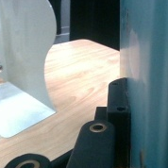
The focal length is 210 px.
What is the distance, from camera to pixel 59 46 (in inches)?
23.98

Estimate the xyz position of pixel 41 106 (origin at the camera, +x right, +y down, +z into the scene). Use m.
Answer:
(-0.068, 0.038, 0.348)

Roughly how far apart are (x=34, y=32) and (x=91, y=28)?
1213 mm

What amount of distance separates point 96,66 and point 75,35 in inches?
43.37

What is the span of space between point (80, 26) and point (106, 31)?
0.217 m

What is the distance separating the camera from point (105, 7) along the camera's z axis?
4.473ft

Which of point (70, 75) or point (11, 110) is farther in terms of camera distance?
point (70, 75)

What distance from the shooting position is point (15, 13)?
0.329 m

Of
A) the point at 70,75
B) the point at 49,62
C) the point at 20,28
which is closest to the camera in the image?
the point at 20,28

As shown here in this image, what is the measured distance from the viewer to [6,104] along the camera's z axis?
0.352 m

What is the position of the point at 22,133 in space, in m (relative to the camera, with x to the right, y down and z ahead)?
(-0.082, 0.068, 0.294)

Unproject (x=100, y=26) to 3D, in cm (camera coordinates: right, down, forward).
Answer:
(11.8, -39.3, 142.1)

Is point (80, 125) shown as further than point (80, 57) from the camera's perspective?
No

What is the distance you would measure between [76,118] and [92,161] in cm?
26.5

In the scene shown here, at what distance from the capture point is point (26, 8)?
1.006 ft

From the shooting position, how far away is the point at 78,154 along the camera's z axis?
6.8 centimetres

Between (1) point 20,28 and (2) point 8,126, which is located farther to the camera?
(1) point 20,28

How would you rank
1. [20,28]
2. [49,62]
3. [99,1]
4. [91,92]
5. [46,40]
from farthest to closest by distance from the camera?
1. [99,1]
2. [49,62]
3. [91,92]
4. [20,28]
5. [46,40]

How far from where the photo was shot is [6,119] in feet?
1.046

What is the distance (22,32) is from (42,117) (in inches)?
5.23

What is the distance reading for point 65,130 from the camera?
0.301m

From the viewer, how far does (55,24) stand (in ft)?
0.902

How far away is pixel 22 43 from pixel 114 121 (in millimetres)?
283
